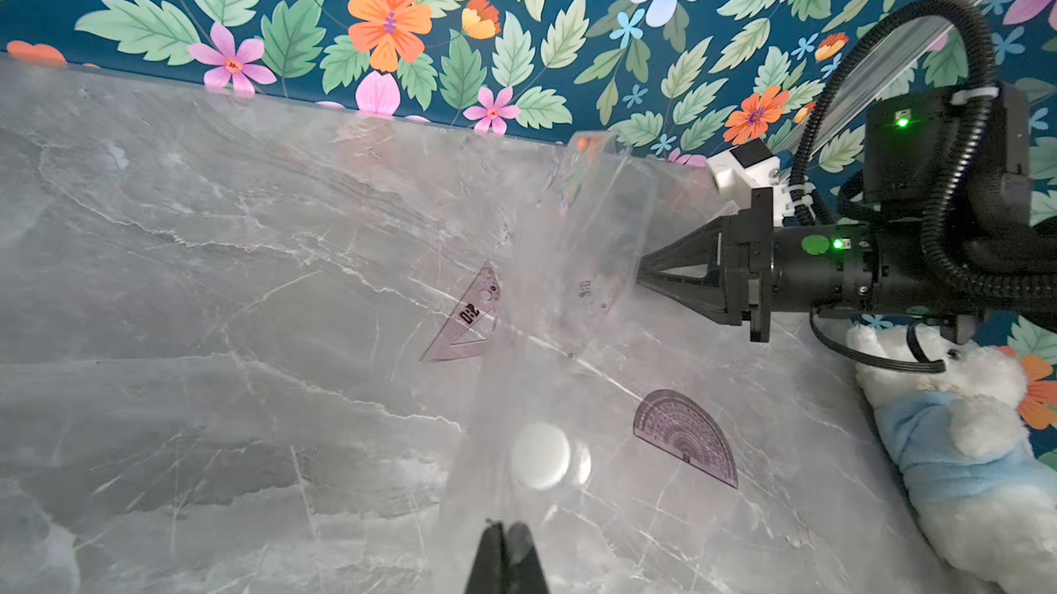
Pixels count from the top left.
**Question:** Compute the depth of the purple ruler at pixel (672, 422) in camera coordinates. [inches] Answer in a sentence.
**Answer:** The purple ruler at pixel (672, 422) lies at roughly 15.0in from the camera.

